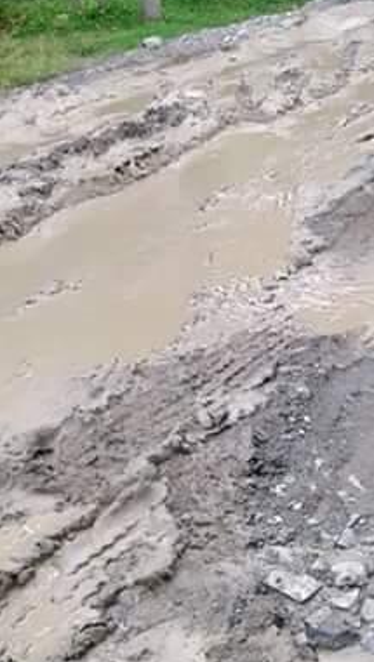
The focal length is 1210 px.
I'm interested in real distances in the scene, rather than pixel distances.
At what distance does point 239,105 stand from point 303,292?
10.9 ft

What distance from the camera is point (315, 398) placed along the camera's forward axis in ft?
16.8

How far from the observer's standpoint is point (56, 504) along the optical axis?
14.7 feet

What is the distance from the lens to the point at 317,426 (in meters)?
4.94

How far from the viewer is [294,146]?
8207 mm

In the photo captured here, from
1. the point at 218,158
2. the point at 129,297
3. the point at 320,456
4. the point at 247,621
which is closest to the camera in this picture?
the point at 247,621

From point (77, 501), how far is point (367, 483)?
3.57ft

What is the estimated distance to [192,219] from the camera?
7.17 m

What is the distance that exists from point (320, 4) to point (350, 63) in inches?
98.6

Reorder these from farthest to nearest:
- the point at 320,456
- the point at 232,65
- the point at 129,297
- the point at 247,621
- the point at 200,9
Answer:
the point at 200,9
the point at 232,65
the point at 129,297
the point at 320,456
the point at 247,621

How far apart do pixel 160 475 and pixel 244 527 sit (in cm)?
45

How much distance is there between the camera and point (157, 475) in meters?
4.64

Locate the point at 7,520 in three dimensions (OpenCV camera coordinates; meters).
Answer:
(-0.64, 0.68, 4.39)

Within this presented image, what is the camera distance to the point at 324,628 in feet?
12.5

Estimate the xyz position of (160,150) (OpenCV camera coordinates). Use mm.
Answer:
(-174, -1225, 8173)

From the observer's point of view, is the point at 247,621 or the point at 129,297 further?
the point at 129,297

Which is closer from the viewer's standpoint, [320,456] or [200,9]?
[320,456]

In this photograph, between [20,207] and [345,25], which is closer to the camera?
[20,207]

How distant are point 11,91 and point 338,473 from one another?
638cm

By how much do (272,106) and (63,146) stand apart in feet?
5.66

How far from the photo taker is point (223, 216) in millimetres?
7185

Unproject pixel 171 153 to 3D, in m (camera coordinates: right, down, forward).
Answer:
(-0.10, -1.20, 8.16)

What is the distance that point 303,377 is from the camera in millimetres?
5254
